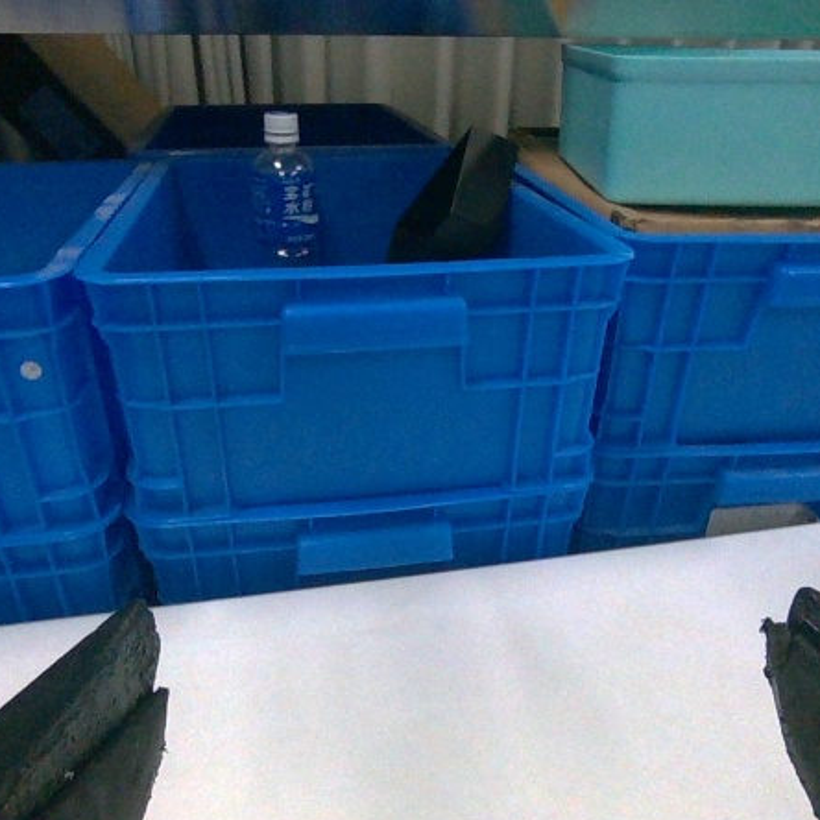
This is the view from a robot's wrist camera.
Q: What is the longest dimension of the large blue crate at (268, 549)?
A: 28.8cm.
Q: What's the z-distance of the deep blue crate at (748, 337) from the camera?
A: 50.9cm.
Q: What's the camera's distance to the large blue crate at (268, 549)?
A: 48.7cm.
